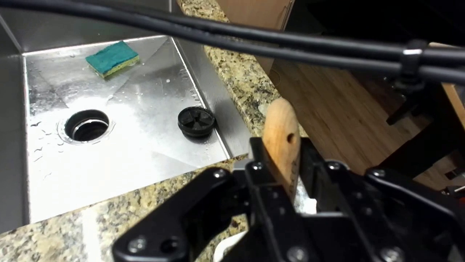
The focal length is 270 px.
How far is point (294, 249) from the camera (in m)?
0.076
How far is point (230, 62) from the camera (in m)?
0.548
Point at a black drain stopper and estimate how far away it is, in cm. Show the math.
Position in the image: (196, 118)
Endpoints: (178, 121), (214, 121)
Size in the image = 214 - 178 = 36 px
Actual size: about 8.3 cm
Depth = focal length * actual size / size in the image = 270 * 8.3 / 36 = 62.2 cm
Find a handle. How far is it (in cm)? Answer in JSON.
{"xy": [281, 137], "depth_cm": 15.5}
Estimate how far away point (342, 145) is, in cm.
157.1
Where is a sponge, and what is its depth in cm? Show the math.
Position in the image: (117, 56)
Endpoints: (93, 68), (132, 49)
Size in the image = sqrt((132 - 93)^2 + (68 - 49)^2) = 43 px
Actual size: about 11.2 cm
Depth = focal length * actual size / size in the image = 270 * 11.2 / 43 = 70.3 cm
